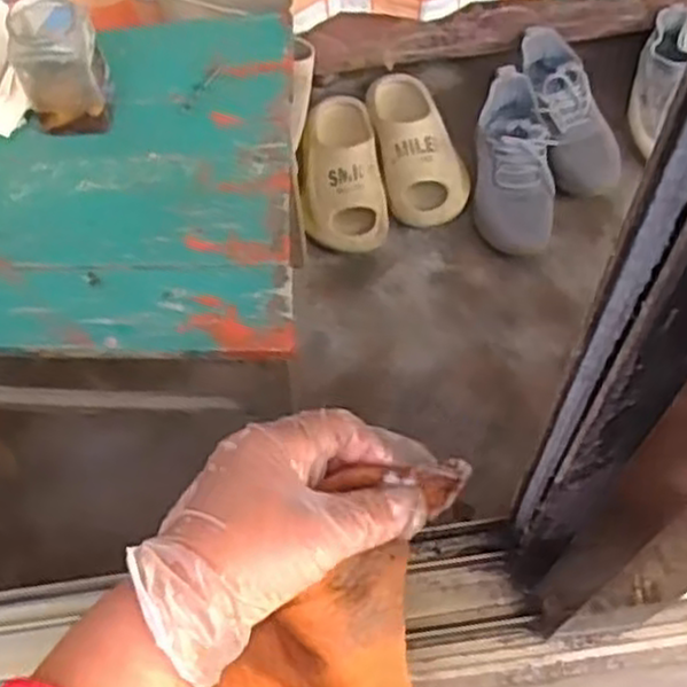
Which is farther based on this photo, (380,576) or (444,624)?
(444,624)

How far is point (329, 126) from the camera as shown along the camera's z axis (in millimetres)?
1325

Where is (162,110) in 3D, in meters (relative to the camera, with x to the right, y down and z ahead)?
(-0.177, -0.228, 0.857)

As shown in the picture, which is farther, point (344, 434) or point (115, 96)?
point (115, 96)

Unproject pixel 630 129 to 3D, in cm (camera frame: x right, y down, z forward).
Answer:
(37.1, -27.7, 114.1)

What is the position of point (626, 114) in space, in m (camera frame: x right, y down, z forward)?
(0.367, -0.297, 1.143)

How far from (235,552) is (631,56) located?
100.8 centimetres

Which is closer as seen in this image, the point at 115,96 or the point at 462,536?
the point at 462,536

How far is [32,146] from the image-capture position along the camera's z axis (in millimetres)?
845

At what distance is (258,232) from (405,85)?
0.657m

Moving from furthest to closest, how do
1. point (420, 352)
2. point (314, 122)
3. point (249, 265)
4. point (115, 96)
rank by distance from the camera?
point (314, 122), point (420, 352), point (115, 96), point (249, 265)

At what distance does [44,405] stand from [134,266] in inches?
8.57

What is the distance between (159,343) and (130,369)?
467 millimetres

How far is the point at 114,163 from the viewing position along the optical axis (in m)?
0.826

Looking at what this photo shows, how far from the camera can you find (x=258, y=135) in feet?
2.734

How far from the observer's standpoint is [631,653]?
1.494 feet

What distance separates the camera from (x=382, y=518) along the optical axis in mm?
372

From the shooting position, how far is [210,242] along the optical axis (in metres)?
0.778

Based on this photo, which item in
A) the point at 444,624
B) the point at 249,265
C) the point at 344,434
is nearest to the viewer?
the point at 344,434

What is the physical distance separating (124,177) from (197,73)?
5.60 inches

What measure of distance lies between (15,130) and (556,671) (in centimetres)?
69.6

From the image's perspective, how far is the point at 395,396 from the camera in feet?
3.757

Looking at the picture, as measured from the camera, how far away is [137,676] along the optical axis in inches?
12.12
